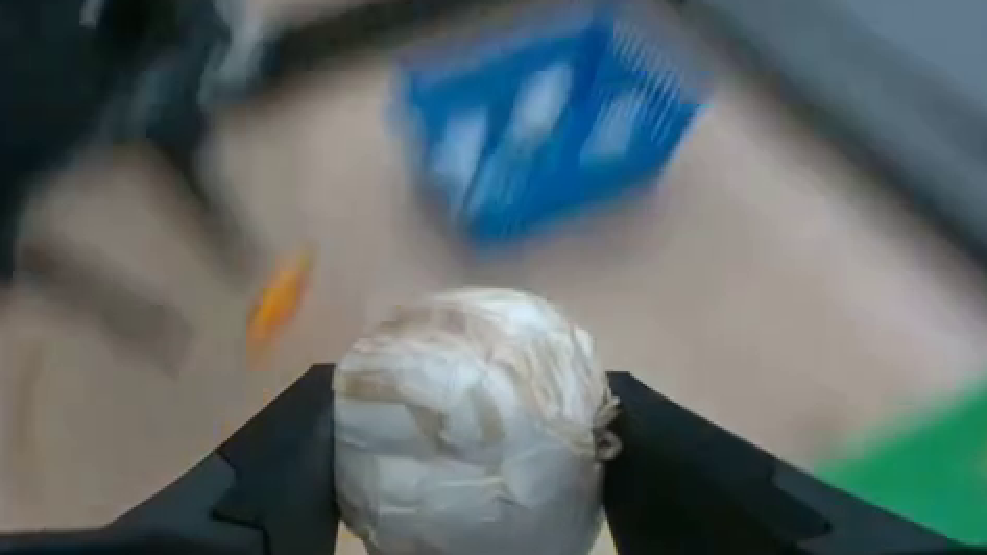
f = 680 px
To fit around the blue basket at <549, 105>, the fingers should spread 119 mm.
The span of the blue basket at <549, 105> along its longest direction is 202 mm.
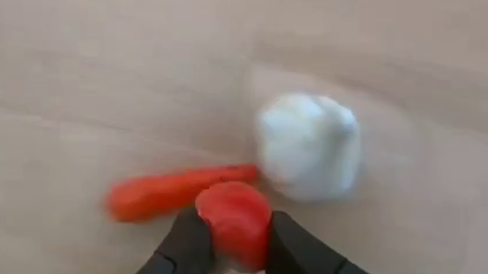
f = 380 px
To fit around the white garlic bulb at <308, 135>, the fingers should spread 32 mm.
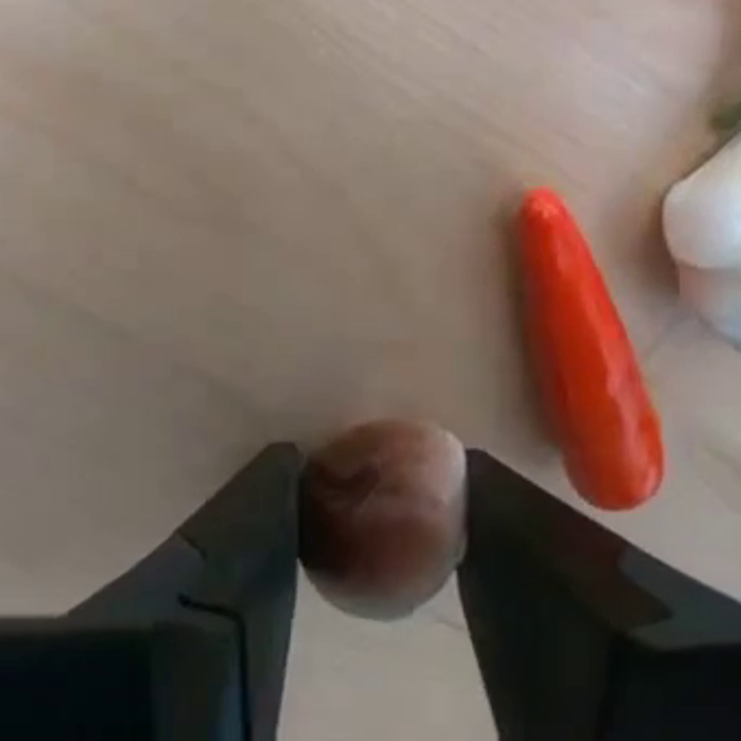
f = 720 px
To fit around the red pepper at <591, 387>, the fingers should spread 14 mm.
